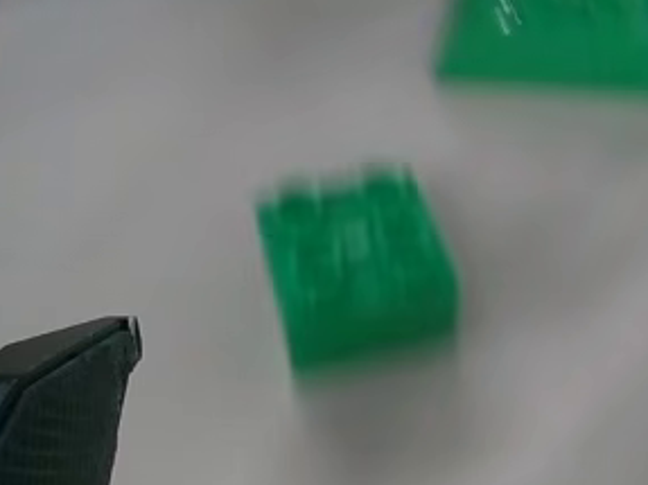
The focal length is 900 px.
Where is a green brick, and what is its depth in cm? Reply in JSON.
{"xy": [364, 283], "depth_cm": 15.9}
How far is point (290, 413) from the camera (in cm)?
16.1
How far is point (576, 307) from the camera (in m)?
0.18
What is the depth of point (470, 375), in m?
0.17
